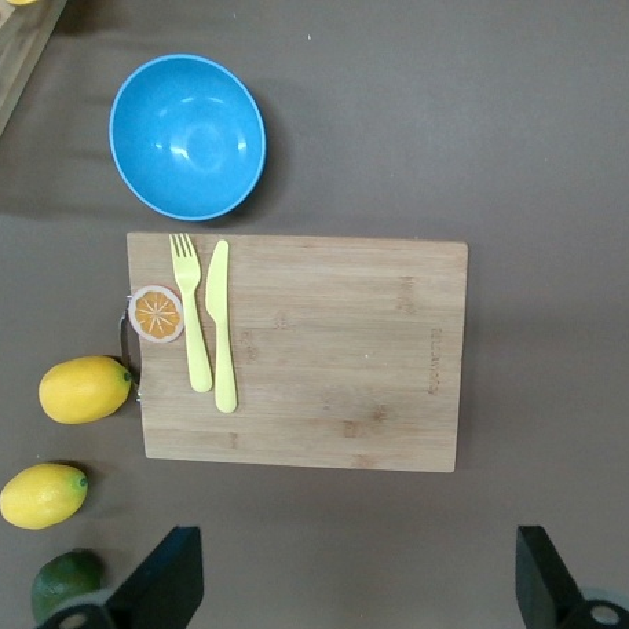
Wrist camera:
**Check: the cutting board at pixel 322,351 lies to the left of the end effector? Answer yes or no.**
yes

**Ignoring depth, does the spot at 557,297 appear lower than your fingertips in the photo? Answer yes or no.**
no

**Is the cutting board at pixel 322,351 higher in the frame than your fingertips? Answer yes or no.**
yes

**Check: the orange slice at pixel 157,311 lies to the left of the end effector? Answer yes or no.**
yes

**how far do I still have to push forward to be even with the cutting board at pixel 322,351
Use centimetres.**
38 centimetres

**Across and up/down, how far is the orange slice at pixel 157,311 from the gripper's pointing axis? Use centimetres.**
23 centimetres to the left, then 5 centimetres up

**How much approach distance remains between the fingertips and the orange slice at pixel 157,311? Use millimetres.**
373 millimetres

